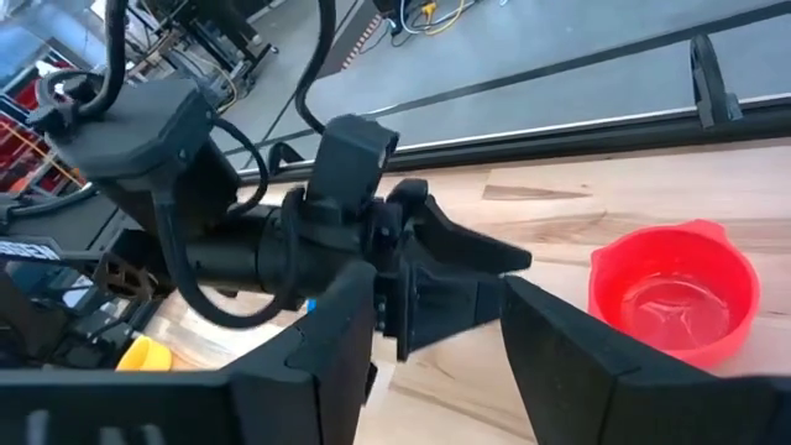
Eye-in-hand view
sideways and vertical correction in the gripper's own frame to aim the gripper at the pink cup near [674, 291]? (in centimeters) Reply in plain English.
Aligning the claw with the pink cup near [674, 291] in the gripper's own frame takes 16.8 cm right and 7.6 cm down.
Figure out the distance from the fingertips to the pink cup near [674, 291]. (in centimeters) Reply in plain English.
The distance from the fingertips to the pink cup near [674, 291] is 22.8 cm.
